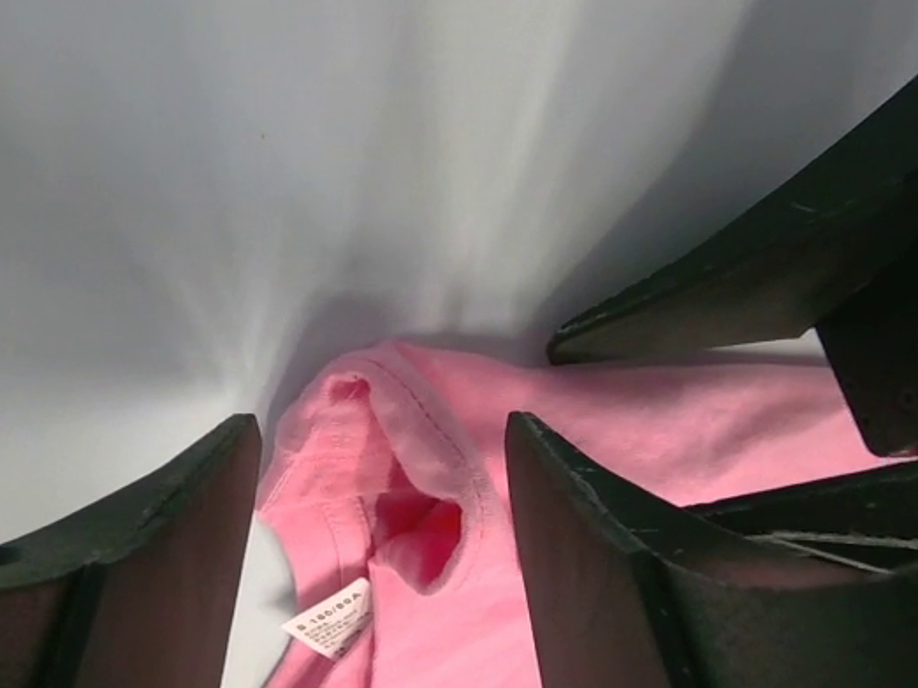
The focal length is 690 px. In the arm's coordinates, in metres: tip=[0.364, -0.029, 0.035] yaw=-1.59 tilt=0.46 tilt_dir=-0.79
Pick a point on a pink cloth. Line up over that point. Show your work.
Pink cloth: pixel (384, 488)
Going straight down, the gripper lands at: (358, 397)
Gap right in the picture ≈ 0.008 m
Gap up in the picture ≈ -0.033 m
Picture right, in the arm's axes = (cos(yaw), sin(yaw)) = (cos(-1.59), sin(-1.59)) = (-0.019, -1.000)
Picture up, in the arm's axes = (-sin(yaw), cos(yaw)) = (1.000, -0.019)
Move = gap right × picture right + gap up × picture up = 0.008 × (-0.019, -1.000) + (-0.033) × (1.000, -0.019) = (-0.033, -0.007) m
Target = tip + move = (0.364, -0.029) + (-0.033, -0.007) = (0.331, -0.036) m
Distance to move = √((-0.033)² + (-0.007)²) = 0.034 m
Lined up to begin with (within 0.02 m)? 0.034 ≥ 0.02, so no
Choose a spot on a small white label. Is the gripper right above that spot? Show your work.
Small white label: pixel (329, 629)
Going straight down, the gripper lands at: (358, 397)
Gap right in the picture ≈ -0.008 m
Gap up in the picture ≈ -0.095 m
Picture right, in the arm's axes = (cos(yaw), sin(yaw)) = (cos(-1.59), sin(-1.59)) = (-0.019, -1.000)
Picture up, in the arm's axes = (-sin(yaw), cos(yaw)) = (1.000, -0.019)
Move = gap right × picture right + gap up × picture up = -0.008 × (-0.019, -1.000) + (-0.095) × (1.000, -0.019) = (-0.095, 0.010) m
Target = tip + move = (0.364, -0.029) + (-0.095, 0.010) = (0.269, -0.019) m
Distance to move = √((-0.095)² + 0.010²) = 0.096 m
Lined up (within 0.02 m)? 0.096 ≥ 0.02, so no
